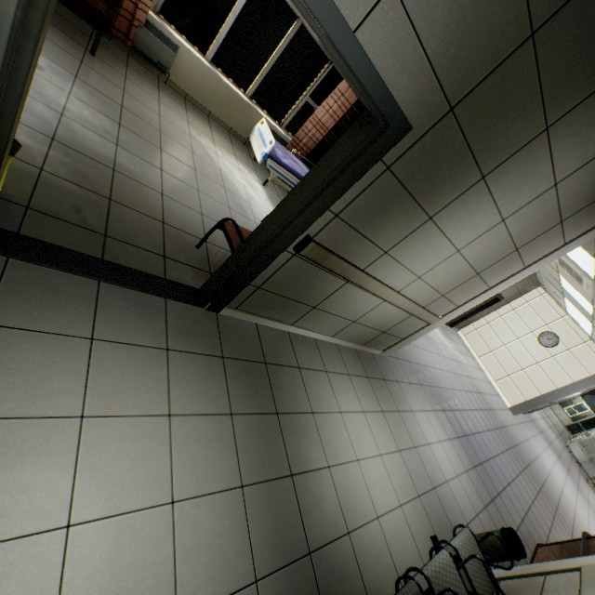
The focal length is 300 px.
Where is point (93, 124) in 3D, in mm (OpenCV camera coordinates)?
(-2219, -1885, 3234)

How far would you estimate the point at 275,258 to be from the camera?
2508mm

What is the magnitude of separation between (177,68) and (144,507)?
6515 millimetres

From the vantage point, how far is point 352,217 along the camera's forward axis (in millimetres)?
2400

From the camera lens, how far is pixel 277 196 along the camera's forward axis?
618 centimetres

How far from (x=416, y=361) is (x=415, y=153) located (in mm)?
5189

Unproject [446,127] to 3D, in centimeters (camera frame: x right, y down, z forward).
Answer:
(100, -113, 199)

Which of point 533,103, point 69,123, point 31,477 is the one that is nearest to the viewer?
point 31,477

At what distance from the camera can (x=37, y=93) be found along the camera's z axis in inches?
114

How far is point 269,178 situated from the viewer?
582 cm

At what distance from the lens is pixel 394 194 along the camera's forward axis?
2.33 m

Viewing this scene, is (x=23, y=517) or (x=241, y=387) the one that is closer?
(x=23, y=517)

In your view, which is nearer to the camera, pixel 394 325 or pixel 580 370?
pixel 394 325

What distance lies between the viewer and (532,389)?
411 inches

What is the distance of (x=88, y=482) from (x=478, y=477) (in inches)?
233

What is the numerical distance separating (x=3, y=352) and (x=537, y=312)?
13.9 m

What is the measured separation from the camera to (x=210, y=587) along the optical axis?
162cm

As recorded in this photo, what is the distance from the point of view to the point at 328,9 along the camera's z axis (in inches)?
51.9

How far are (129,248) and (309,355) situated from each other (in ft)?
7.23

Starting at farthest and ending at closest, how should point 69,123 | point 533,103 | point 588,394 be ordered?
1. point 588,394
2. point 69,123
3. point 533,103

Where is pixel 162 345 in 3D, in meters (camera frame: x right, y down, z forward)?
(-1.03, 0.36, 2.26)

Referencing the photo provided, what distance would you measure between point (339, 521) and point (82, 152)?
4.09 m
